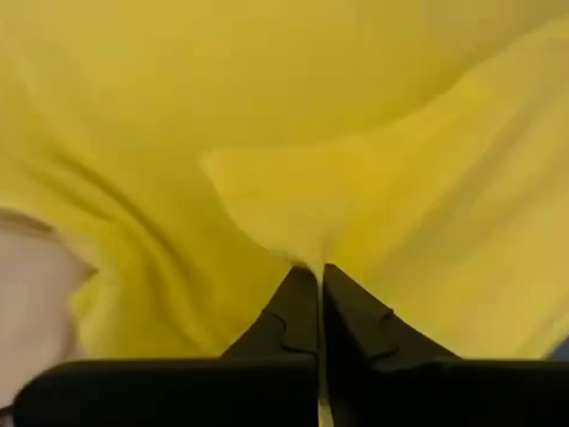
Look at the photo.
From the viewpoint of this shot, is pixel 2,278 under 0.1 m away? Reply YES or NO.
NO
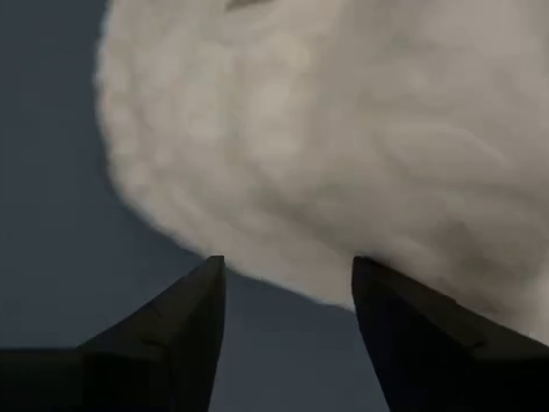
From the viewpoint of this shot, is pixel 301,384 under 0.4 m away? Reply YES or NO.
YES
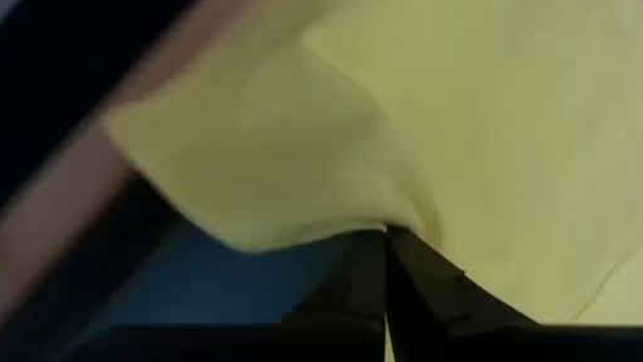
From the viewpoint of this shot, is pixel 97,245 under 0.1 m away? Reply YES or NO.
NO
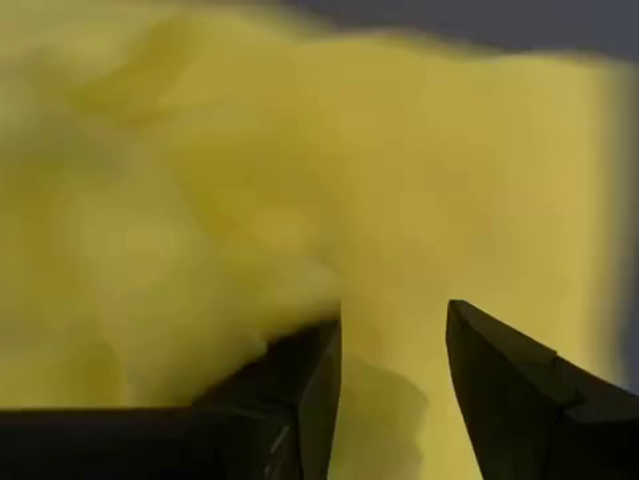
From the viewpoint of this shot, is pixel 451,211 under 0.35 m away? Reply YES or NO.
YES
